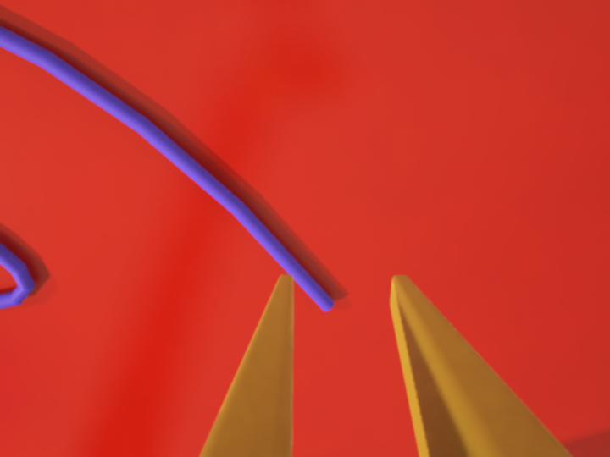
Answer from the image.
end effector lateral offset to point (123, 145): left by 0.073 m
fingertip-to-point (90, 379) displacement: left by 0.104 m, down by 0.105 m, forward by 0.090 m
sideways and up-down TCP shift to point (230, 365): left by 0.041 m, down by 0.100 m
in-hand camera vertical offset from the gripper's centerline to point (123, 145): up by 0.004 m
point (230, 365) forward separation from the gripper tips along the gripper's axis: 0.092 m
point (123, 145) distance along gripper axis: 0.091 m
